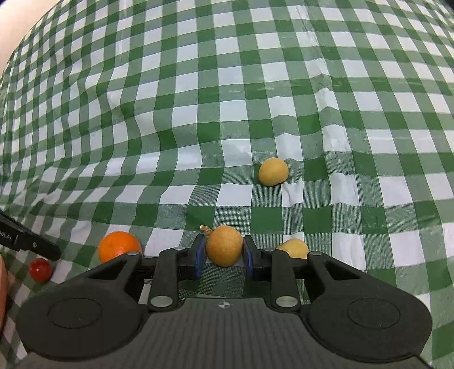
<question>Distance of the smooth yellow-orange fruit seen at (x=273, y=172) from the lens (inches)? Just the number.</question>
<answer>7.8</answer>
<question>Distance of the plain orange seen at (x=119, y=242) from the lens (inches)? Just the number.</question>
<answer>6.0</answer>
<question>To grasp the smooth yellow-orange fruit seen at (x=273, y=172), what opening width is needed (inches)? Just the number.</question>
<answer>1.2</answer>
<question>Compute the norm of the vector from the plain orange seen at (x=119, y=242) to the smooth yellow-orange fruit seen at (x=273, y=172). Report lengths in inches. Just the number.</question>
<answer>6.0</answer>
